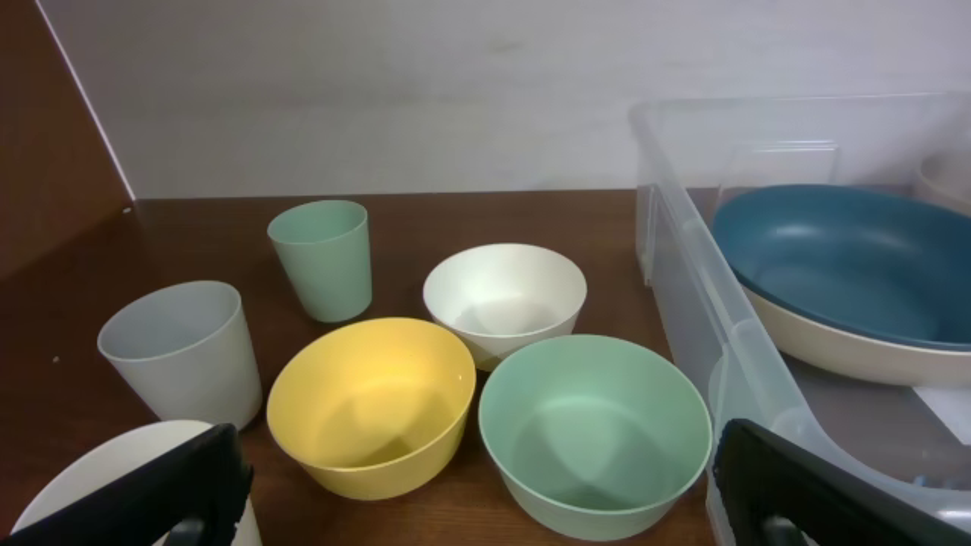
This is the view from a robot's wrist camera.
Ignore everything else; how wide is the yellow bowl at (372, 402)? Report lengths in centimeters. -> 10.6 centimeters
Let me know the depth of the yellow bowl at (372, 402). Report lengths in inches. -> 12.2 inches
